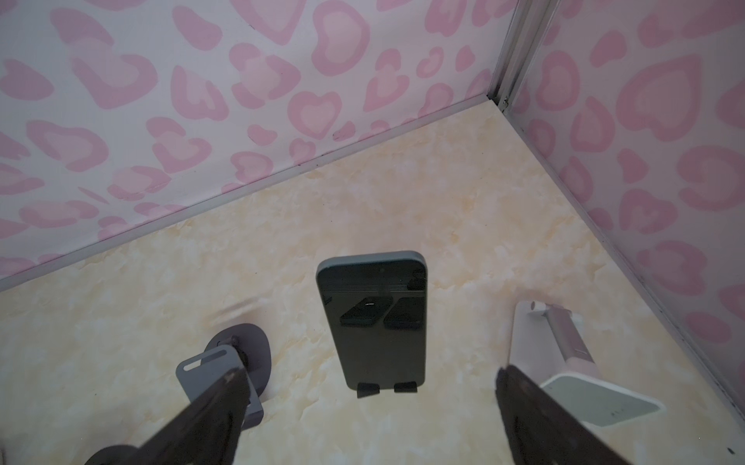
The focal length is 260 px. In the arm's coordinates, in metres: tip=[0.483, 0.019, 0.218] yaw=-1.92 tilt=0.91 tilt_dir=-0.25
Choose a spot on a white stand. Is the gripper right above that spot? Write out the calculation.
White stand: at (549, 352)
Spot straight below the gripper: (388, 371)
Error right in the picture ≈ 0.161 m
Error up in the picture ≈ 0.014 m
Picture right, in the arm's axes = (cos(yaw), sin(yaw)) = (cos(-1.92), sin(-1.92)) = (-0.342, -0.940)
Picture up, in the arm's axes = (-sin(yaw), cos(yaw)) = (0.940, -0.342)
Move = error right · picture right + error up · picture up = 0.161 · (-0.342, -0.940) + 0.014 · (0.940, -0.342) = (-0.042, -0.156) m
Goal = tip + move = (0.483, 0.019) + (-0.042, -0.156) = (0.441, -0.137) m
Length of the move = √((-0.042)² + (-0.156)²) = 0.162 m
Lined up (within 0.02 m)? 0.162 ≥ 0.02, so no
